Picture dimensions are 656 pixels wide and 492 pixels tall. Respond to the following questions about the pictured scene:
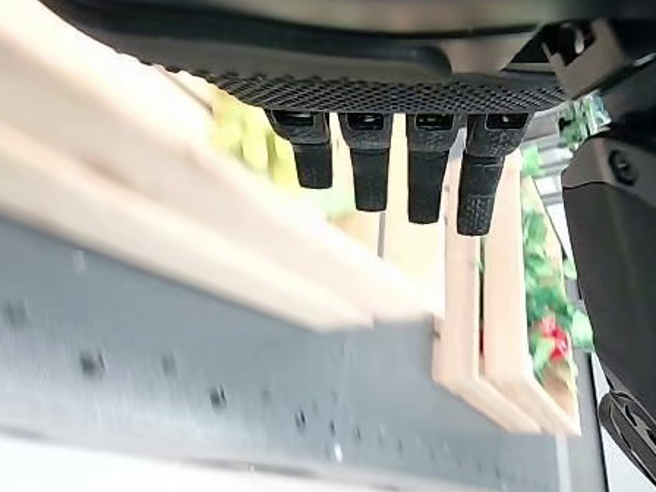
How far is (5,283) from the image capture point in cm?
23.9

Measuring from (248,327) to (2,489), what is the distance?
0.16m

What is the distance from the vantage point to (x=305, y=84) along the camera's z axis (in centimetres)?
8.1

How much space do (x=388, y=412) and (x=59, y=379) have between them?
33.9cm

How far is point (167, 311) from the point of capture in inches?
11.96

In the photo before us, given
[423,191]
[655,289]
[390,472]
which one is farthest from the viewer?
[390,472]

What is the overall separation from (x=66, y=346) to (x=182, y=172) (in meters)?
0.12

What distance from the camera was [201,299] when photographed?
12.78 inches

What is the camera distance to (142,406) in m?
0.28

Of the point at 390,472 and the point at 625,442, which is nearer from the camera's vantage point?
the point at 625,442

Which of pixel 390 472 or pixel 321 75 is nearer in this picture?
pixel 321 75

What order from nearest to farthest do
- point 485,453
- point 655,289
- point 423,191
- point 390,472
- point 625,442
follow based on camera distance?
point 655,289 < point 625,442 < point 423,191 < point 390,472 < point 485,453

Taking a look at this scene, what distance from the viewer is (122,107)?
0.603ft

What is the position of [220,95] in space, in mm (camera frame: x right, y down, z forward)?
(-76, -109, 332)

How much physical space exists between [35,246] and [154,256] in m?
0.06

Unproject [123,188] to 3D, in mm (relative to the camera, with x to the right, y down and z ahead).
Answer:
(-100, -29, 235)

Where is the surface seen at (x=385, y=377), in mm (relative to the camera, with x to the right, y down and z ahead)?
(67, 149, 500)

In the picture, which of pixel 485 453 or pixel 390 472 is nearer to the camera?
pixel 390 472

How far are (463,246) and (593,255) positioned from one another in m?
0.60

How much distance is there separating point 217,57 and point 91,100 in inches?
5.64

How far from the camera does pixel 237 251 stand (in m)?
0.28

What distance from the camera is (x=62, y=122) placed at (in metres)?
0.20

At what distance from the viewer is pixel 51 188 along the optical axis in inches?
9.41
